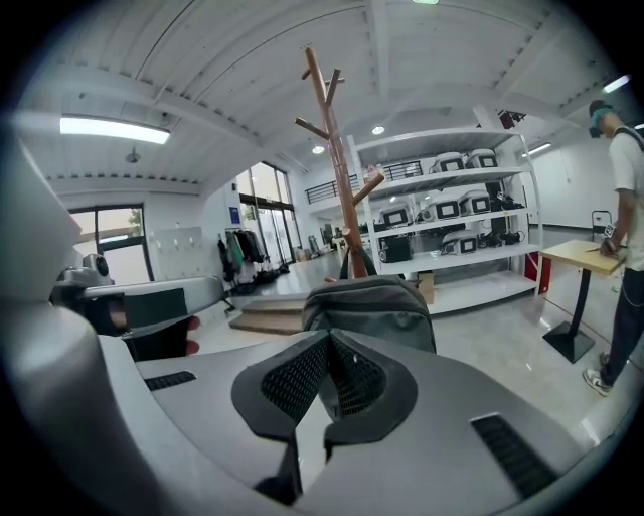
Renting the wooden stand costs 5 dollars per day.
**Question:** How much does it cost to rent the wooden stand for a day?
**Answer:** It costs 5 dollars per day.

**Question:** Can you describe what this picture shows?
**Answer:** A wide-angle view over a gripper shows a grey bag in front of a wooden coat stand, with white shelves of equipment and a person standing at a small table on the right in a bright, open room.

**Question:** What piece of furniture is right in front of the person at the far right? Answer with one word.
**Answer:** Table

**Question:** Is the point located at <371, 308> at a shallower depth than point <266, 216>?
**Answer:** yep

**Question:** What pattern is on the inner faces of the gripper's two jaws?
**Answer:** A grid of small holes

